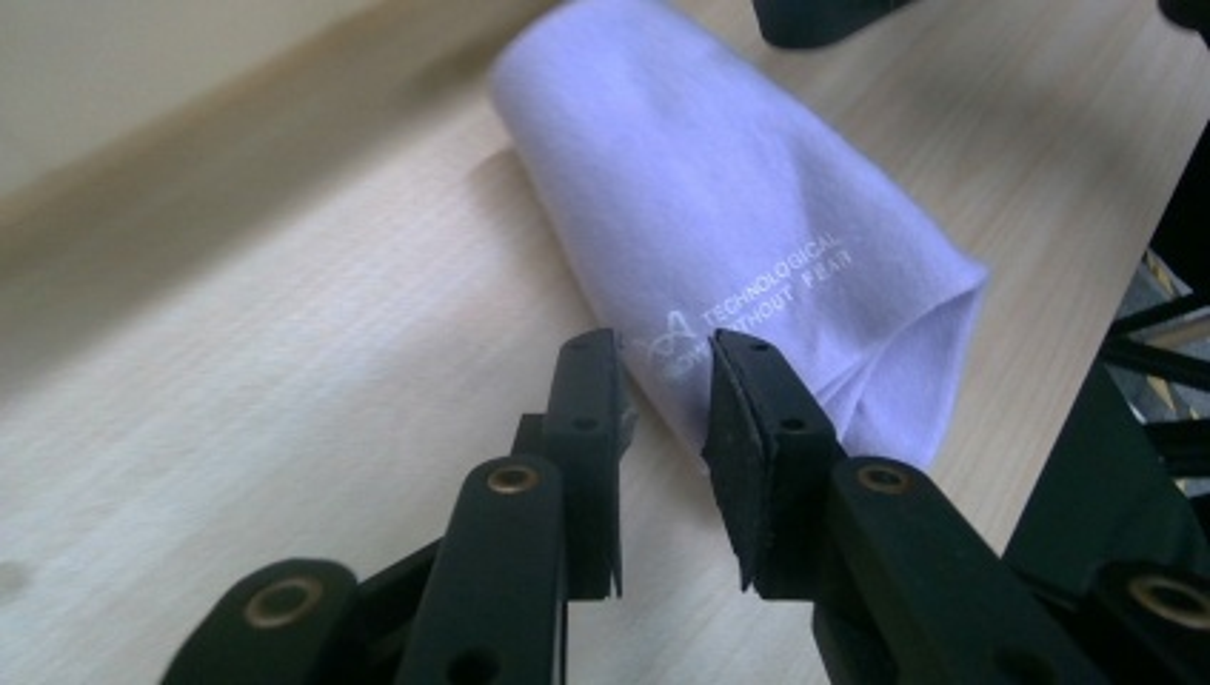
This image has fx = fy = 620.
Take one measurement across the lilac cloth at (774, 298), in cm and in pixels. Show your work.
Physical size ≈ 10.4 cm
Endpoints: (513, 47), (934, 452)
Apparent size = sqrt((934 - 513)^2 + (452 - 47)^2) = 584 px
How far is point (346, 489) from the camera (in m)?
0.112
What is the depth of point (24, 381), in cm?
10.0
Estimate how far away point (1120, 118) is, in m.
0.229
